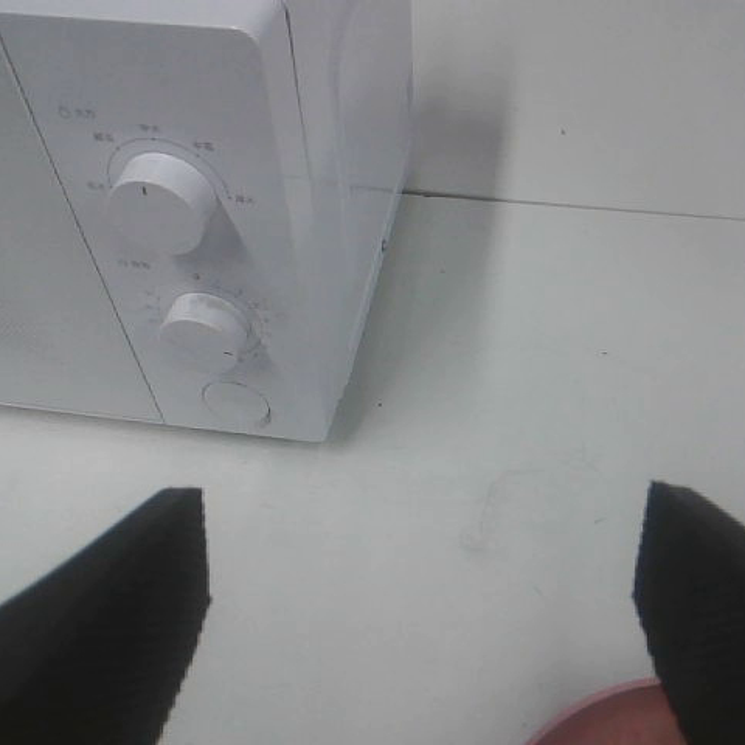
**Question:** If someone blew on the plate near [609, 720] from the side facing away from the middle of the photo, which way would it drift in the image, right or left?
**Answer:** Left

**Question:** With respect to the button near [235, 404], does a rightward slide of the gripper in the camera image move it away from it or toward it?
**Answer:** Away from it

